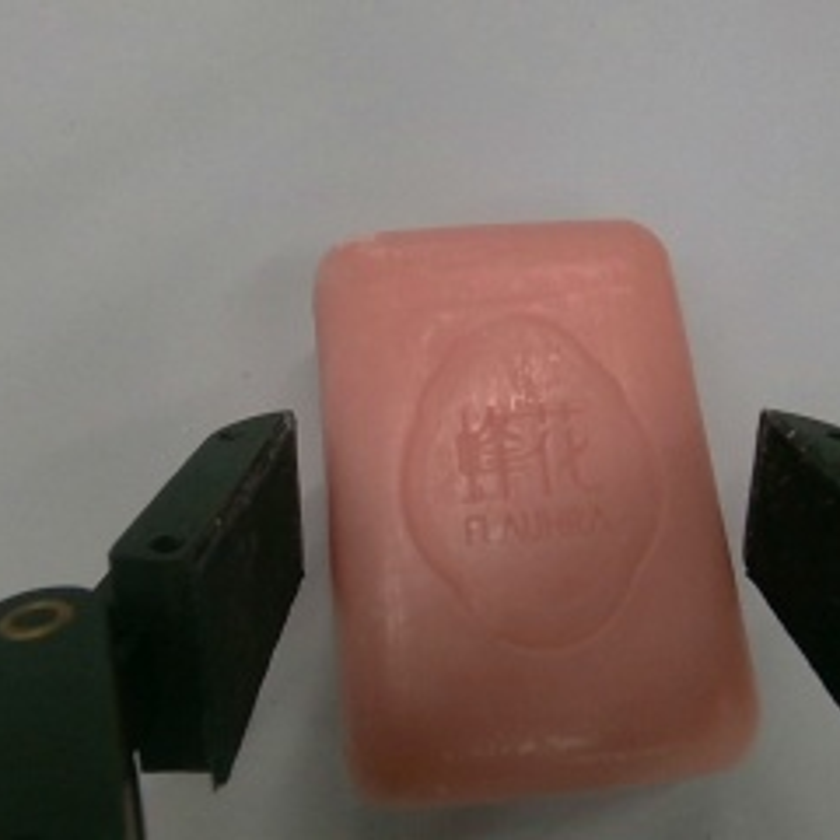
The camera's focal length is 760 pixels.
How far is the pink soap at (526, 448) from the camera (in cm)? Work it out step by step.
True span: about 7.5 cm
Opposite edges: (506, 225), (557, 790)
Span in pixels = sqrt((557 - 506)^2 + (790 - 225)^2) = 567 px
Distance from the camera = focal length * true span / span in pixels = 760 * 7.5 / 567 = 10.1 cm
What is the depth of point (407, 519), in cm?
9.7
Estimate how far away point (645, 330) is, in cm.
10.5
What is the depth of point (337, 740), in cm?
11.2
